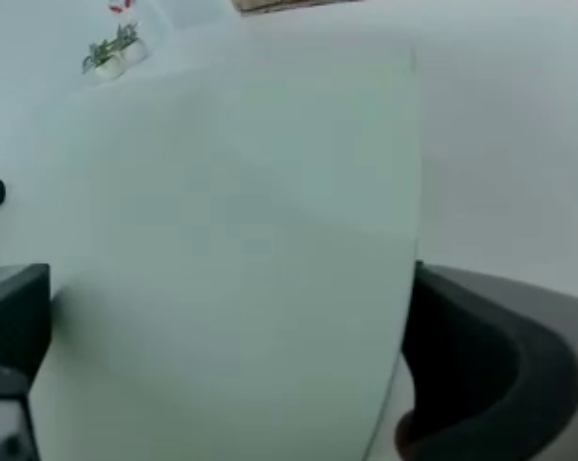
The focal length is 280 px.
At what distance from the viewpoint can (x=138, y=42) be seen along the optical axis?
0.441 meters

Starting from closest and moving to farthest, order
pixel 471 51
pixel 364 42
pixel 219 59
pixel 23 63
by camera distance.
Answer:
pixel 471 51, pixel 364 42, pixel 219 59, pixel 23 63

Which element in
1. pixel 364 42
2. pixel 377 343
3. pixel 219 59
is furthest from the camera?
pixel 219 59

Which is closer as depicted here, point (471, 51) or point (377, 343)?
point (377, 343)

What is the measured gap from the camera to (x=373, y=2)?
0.926 feet

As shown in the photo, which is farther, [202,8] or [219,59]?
[202,8]

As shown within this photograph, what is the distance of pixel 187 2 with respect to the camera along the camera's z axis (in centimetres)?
51.9

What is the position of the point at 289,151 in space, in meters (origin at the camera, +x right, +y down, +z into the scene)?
(0.001, -0.026, 0.094)

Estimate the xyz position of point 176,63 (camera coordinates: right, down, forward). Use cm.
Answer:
(-18.1, -27.3, 38.9)

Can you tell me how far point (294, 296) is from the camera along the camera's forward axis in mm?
76

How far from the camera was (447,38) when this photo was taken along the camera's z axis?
21.3 cm

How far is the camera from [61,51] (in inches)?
17.07

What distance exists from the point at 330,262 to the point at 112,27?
2.529 ft

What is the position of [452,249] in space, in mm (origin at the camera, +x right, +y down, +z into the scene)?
(79, 12, 141)

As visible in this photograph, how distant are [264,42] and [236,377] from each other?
373 millimetres

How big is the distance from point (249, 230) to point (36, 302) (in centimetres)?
7.1

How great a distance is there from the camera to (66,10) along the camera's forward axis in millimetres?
392

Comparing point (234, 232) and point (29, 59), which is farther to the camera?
point (29, 59)

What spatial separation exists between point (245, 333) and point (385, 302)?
0.034 metres

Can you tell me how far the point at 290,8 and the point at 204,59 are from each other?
0.360 m

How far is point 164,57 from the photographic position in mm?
428

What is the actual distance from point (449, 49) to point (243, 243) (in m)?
0.246

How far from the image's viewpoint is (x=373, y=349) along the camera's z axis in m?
0.069
